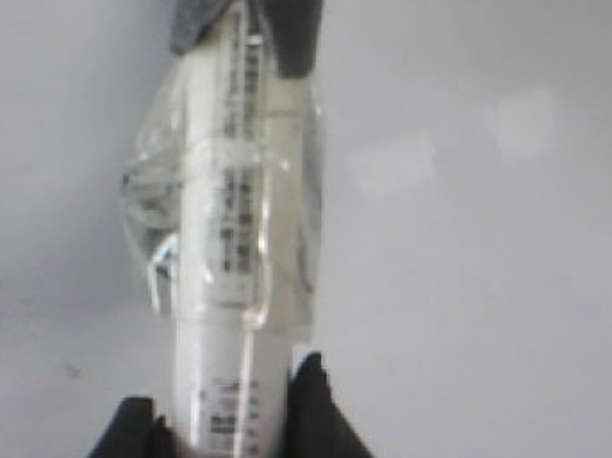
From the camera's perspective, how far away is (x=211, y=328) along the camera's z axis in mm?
108

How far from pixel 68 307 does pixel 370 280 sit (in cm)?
6.3

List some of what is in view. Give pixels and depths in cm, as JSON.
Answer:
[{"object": "marker", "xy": [227, 234], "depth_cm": 10.9}]

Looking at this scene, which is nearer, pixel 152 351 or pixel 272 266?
pixel 272 266

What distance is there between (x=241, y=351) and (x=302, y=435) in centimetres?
1.3

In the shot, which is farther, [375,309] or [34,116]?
[375,309]

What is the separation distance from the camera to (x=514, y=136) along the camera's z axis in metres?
0.174

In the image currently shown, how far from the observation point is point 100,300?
171 millimetres

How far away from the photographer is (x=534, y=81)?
0.168m

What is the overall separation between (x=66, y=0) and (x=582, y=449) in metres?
0.181

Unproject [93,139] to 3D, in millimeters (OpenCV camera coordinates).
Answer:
(-37, -16, 151)

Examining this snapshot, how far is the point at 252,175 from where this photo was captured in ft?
0.358

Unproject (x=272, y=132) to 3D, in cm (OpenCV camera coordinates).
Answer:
(-0.4, -1.2, 11.0)

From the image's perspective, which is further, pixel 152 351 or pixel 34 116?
pixel 152 351

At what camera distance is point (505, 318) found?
0.670 ft

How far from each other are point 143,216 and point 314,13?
0.036 metres

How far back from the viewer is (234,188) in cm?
10.9

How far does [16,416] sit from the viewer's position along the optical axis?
183mm
